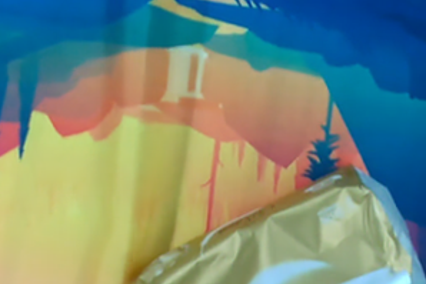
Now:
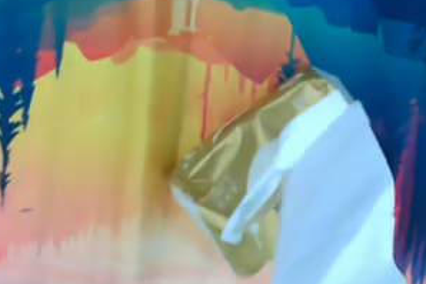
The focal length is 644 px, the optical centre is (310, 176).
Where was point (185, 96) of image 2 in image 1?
[185, 183]
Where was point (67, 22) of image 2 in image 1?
[37, 86]
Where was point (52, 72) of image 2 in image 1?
[14, 150]
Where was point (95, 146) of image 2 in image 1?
[64, 248]
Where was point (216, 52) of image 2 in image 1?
[228, 125]
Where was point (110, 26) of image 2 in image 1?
[90, 91]
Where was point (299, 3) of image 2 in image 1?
[339, 61]
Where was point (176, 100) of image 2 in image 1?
[173, 188]
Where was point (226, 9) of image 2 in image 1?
[243, 69]
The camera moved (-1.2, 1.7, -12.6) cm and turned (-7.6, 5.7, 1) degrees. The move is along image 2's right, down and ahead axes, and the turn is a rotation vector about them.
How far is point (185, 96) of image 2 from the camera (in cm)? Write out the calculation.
Match in image 1: (185, 183)
Lens distortion: small
Without the rotation = (185, 183) rotated by (7.6, -5.7, -1) degrees = (115, 99)
Shift in x = 115 - 185 = -70 px
Pixels from centre = 115 - 310 = -195 px
Depth = (focal length * move right - pixels from centre * move ahead) / shift = (644 * (-1.2) - (-195) * (-12.6)) / (-70) = (-772.8 - 2457) / (-70) = -3229.8 / (-70) = 46.1 cm
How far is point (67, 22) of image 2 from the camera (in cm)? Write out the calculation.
Match in image 1: (37, 86)
Lens distortion: small
Without the rotation = (37, 86) rotated by (7.6, -5.7, -1) degrees = (-54, -4)
Shift in x = -54 - 67 = -121 px
Pixels from centre = -54 - 310 = -364 px
Depth = (focal length * move right - pixels from centre * move ahead) / shift = (644 * (-1.2) - (-364) * (-12.6)) / (-121) = (-772.8 - 4586.4) / (-121) = -5359.2 / (-121) = 44.3 cm
